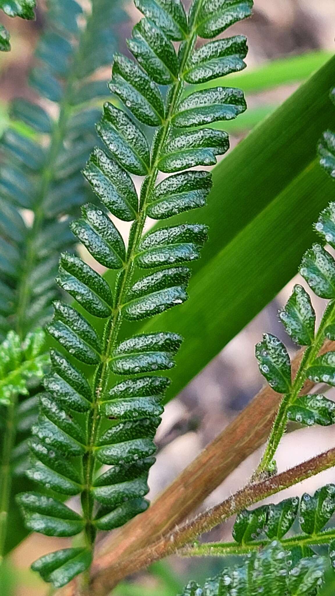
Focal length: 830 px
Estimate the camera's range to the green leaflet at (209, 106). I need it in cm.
Around 9.8 centimeters.
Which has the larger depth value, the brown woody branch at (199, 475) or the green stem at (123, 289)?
Farther: the brown woody branch
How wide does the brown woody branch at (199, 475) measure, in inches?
Looks like 0.2 inches.
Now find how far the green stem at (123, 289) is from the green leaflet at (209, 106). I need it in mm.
~26 millimeters
